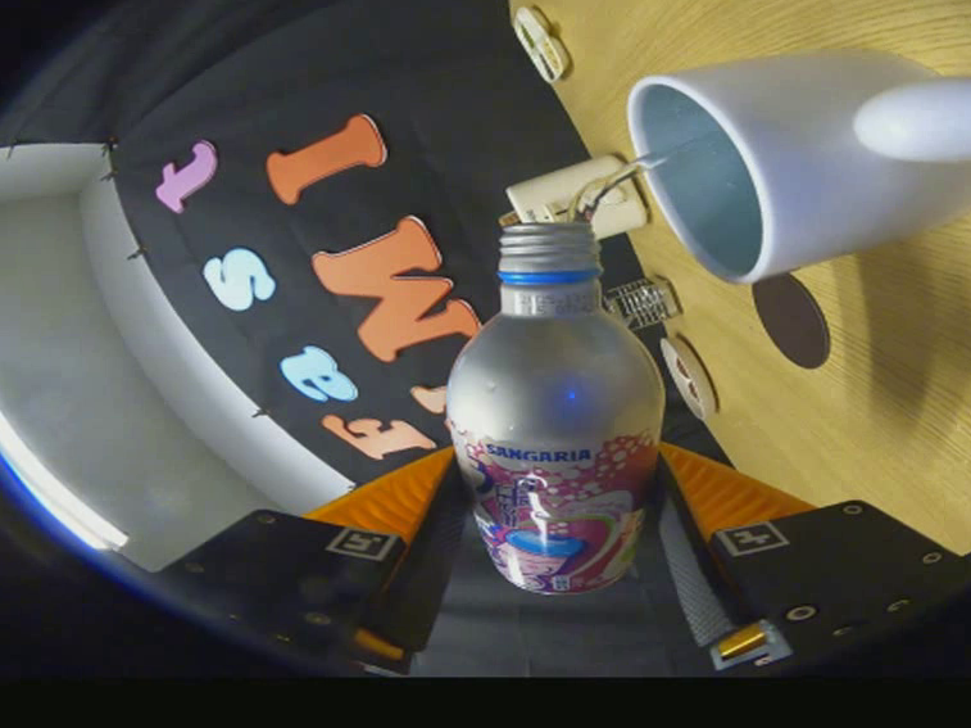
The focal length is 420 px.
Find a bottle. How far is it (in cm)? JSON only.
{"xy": [553, 379], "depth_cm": 9.7}
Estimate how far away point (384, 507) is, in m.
0.093
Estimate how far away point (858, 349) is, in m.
0.148
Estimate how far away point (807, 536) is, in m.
0.060
